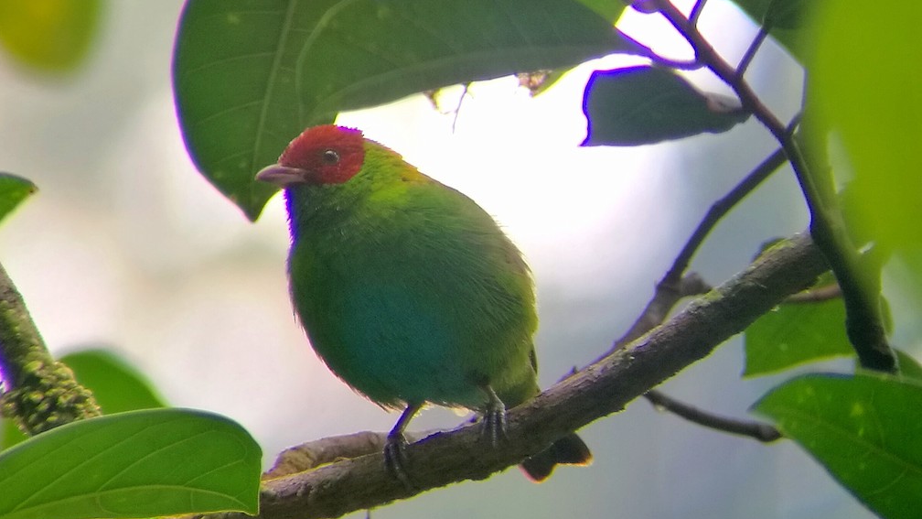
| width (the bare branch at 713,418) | 0.004 metres. |
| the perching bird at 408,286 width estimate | 0.065 metres. |
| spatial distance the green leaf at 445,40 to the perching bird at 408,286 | 0.101 metres. |
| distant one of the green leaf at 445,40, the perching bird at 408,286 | The perching bird. |
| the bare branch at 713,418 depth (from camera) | 0.389 metres. |
